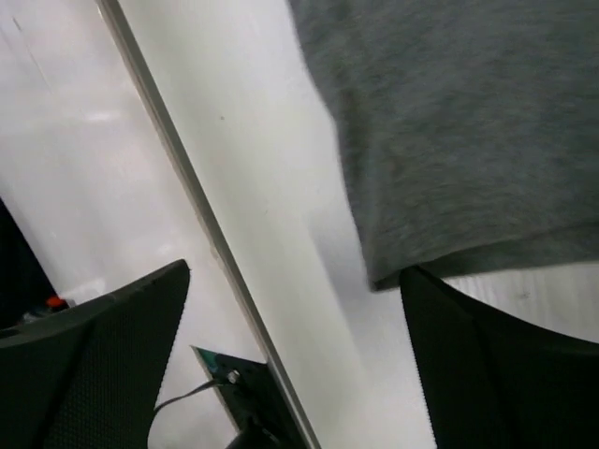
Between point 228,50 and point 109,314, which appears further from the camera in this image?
point 228,50

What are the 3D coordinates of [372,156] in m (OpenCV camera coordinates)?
(0.030, -0.030, 0.170)

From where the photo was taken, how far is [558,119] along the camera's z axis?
12.1 cm

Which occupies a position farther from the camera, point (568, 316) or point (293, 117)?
point (293, 117)

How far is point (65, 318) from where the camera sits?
0.288 ft

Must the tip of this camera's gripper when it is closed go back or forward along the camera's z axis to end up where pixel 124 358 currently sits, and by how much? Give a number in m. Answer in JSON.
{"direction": "back", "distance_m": 0.051}

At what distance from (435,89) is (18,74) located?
42.7 centimetres

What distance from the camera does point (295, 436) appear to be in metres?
0.33

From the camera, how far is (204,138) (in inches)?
9.71

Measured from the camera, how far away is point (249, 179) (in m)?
0.23

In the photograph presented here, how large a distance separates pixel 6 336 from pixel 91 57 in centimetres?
27.0

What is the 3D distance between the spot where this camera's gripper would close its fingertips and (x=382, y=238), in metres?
0.05

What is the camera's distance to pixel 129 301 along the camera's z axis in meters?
0.10

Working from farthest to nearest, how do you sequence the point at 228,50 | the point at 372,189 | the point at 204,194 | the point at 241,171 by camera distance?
the point at 204,194 → the point at 241,171 → the point at 228,50 → the point at 372,189

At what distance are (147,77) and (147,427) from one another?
8.88 inches

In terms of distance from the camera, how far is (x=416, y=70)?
143mm

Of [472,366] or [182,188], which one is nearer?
[472,366]

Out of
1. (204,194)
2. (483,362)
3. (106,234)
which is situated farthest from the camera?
(106,234)

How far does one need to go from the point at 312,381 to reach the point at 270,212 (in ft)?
0.48

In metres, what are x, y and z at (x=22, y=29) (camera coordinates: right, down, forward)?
(-0.254, -0.171, 0.324)

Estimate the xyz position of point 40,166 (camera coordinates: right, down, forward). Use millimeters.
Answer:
(-329, -69, 447)

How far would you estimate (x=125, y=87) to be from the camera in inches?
10.40

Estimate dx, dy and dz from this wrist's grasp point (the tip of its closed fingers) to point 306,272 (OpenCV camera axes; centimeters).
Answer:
(0.5, 1.4, 9.1)

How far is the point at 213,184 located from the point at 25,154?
0.36 metres

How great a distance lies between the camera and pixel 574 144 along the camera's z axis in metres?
0.12

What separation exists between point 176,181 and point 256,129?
0.10 m

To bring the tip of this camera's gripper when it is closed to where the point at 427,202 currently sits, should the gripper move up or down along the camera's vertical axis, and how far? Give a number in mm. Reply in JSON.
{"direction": "up", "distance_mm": 28}
